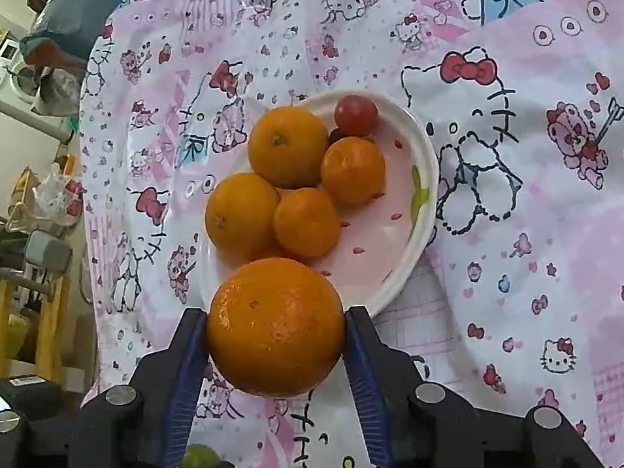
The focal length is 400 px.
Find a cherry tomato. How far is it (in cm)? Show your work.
Position in the image: (355, 114)
Endpoints: (334, 116), (378, 116)
Span in pixels = 378 - 334 = 44 px
True span: about 3.0 cm
Distance = focal length * true span / span in pixels = 400 * 3.0 / 44 = 27.3 cm
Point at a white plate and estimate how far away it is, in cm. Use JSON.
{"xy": [413, 233], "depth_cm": 21.7}
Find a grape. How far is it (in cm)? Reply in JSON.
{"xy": [198, 460], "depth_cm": 24.5}
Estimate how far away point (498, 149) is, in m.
0.207
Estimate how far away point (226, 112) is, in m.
0.392
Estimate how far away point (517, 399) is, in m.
0.147
